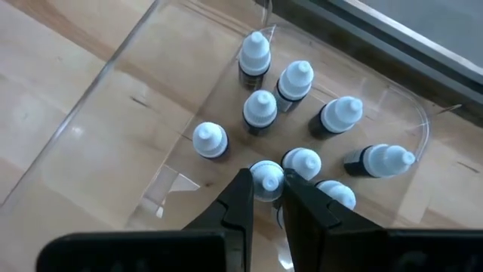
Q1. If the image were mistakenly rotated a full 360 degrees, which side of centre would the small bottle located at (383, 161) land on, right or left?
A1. right

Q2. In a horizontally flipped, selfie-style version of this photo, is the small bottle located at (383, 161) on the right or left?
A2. left

